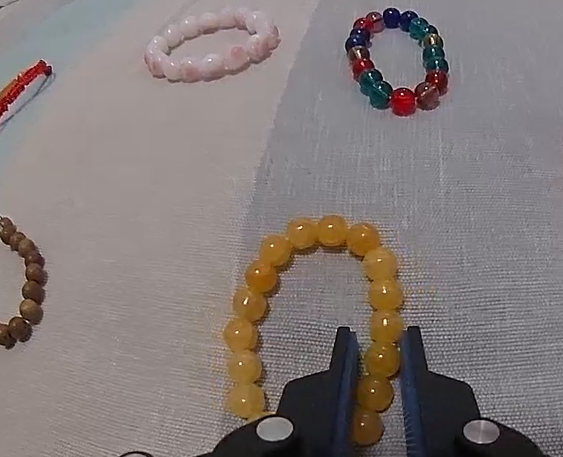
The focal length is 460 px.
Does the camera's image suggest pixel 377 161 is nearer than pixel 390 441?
No

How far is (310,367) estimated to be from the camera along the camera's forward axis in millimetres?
121

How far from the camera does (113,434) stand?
4.84 inches

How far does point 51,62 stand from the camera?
289 millimetres

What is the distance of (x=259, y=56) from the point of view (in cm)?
21.2

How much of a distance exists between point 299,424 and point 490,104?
14.3cm

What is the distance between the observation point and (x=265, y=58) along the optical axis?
21.3cm

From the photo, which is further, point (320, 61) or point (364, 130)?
point (320, 61)

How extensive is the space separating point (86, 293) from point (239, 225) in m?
0.063

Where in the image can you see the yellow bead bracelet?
[311, 311]

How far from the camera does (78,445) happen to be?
0.123m

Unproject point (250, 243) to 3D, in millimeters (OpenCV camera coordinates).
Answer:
(-10, 5, 150)

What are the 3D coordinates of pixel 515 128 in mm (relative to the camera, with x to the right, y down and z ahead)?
(87, -39, 153)

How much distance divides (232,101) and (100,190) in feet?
0.229

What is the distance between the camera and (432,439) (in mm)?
73

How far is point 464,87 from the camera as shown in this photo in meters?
0.172

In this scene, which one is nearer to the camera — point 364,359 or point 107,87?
point 364,359

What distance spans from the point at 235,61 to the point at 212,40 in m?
0.043
